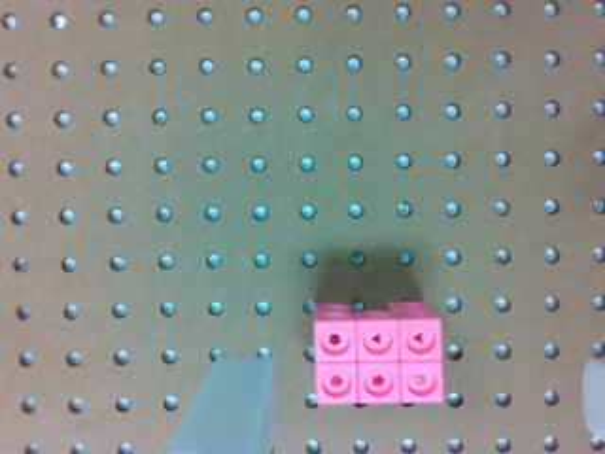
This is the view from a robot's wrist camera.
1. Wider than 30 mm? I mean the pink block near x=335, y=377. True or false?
False
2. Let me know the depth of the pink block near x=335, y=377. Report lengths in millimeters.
273
